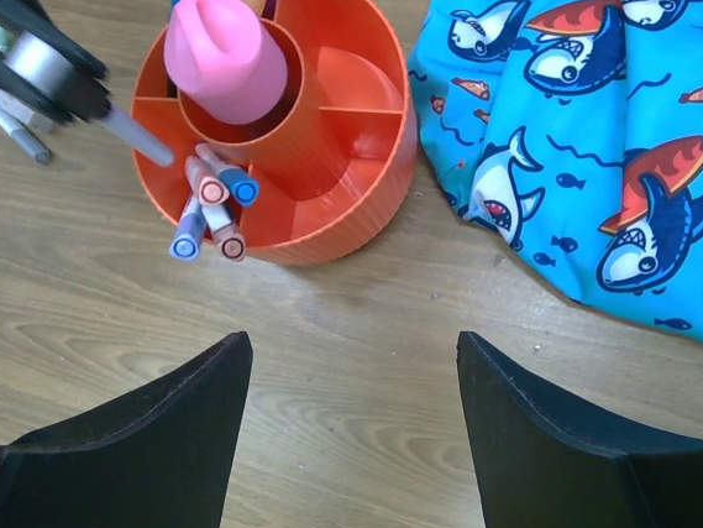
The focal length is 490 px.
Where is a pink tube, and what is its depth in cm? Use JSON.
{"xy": [224, 59], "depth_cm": 18.0}
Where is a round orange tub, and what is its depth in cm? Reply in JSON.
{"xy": [331, 153], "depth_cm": 27.0}
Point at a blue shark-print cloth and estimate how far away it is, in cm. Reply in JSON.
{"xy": [592, 115], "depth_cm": 27.6}
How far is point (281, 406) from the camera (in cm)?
32.3
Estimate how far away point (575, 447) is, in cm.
6.5
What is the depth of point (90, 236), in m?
0.362
